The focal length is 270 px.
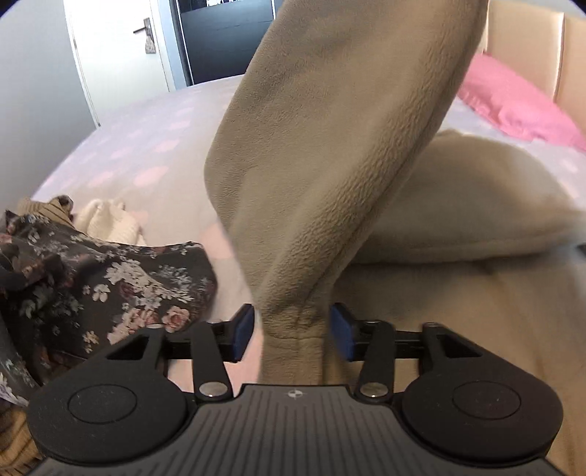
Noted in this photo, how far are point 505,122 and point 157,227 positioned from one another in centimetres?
97.8

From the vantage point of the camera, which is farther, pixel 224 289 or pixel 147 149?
pixel 147 149

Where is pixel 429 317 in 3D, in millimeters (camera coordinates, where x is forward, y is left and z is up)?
(225, -124, -67)

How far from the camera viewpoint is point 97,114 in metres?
1.802

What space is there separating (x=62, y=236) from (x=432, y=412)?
0.977 ft

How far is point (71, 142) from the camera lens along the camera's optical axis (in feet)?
4.938

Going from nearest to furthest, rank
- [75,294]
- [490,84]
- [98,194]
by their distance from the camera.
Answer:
[75,294], [98,194], [490,84]

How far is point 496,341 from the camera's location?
208 millimetres

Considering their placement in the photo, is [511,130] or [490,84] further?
[490,84]

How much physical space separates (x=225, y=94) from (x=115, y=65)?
6.041ft

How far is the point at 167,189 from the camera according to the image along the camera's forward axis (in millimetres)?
401

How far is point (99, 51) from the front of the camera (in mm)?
1443

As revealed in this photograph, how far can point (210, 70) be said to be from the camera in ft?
6.213

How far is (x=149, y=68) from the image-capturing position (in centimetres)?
170.7

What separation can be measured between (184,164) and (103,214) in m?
0.204

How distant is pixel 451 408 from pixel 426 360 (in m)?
0.030

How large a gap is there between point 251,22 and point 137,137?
185.6 centimetres

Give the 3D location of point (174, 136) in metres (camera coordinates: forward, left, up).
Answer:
(0.569, 0.289, 0.259)

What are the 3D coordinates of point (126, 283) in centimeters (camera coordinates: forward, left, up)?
(20.2, 14.6, -3.3)

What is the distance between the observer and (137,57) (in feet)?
5.271

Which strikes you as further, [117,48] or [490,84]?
[117,48]

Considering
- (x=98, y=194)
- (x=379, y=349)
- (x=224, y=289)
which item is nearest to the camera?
(x=379, y=349)

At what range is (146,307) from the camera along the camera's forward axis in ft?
0.646
